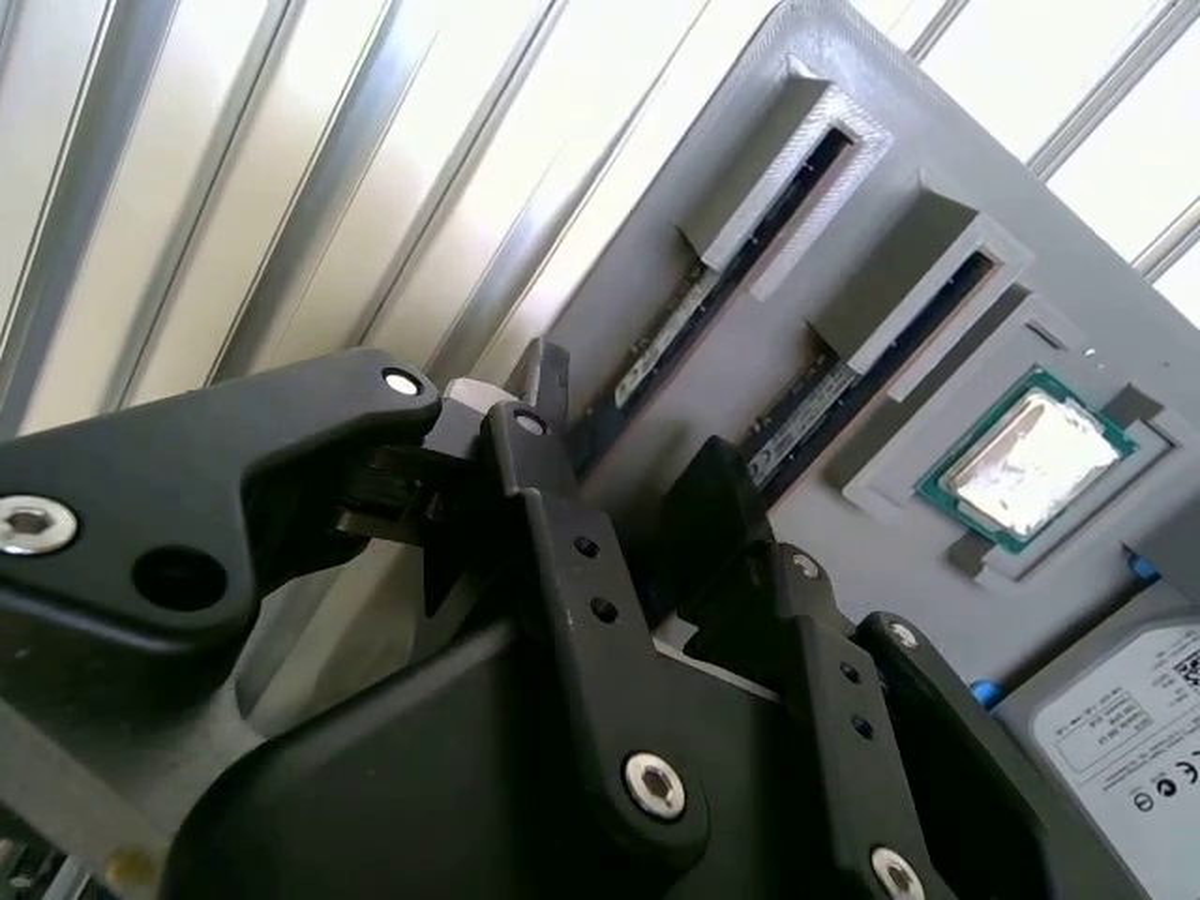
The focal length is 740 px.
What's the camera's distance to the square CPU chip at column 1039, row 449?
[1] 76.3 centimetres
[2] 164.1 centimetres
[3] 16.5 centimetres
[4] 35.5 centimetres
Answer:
3
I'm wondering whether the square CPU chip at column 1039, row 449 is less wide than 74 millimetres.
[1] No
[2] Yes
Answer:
2
